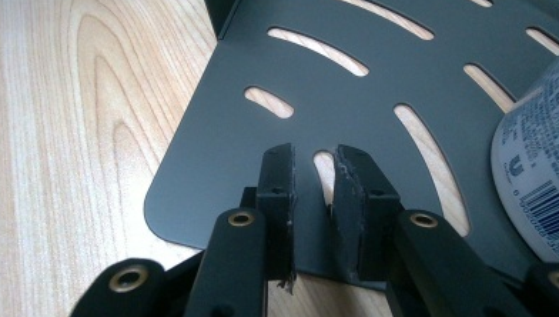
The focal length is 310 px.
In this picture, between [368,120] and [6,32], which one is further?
[6,32]

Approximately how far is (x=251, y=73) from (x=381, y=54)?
0.06 metres

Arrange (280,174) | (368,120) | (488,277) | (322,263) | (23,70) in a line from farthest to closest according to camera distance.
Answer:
1. (23,70)
2. (368,120)
3. (322,263)
4. (280,174)
5. (488,277)

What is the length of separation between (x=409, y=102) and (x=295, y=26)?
7.0cm

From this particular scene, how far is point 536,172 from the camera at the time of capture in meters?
0.09

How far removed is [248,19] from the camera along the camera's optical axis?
165mm

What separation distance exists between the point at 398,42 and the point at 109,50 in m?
0.15

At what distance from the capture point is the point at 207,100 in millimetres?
140

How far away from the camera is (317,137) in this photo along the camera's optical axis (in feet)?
0.41

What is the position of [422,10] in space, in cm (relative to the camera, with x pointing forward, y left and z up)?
(15.7, -7.4, 7.6)

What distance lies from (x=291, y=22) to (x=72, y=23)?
4.97 inches

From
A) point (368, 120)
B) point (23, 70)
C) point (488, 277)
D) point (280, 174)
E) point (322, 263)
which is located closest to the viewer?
point (488, 277)

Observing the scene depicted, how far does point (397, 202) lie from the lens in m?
0.07

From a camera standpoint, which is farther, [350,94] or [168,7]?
[168,7]

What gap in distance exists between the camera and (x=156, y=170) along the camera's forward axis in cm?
12.5

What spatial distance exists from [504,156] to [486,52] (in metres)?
0.07

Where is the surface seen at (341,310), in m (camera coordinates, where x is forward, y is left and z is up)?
(0.095, -0.019, -0.047)

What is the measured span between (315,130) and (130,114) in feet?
0.28

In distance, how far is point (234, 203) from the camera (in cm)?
11.3

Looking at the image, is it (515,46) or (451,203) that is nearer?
(451,203)

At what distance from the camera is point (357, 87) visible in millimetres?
136

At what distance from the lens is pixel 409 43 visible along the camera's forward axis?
0.481ft

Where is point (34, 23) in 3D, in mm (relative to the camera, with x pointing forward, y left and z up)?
(180, 142, 78)
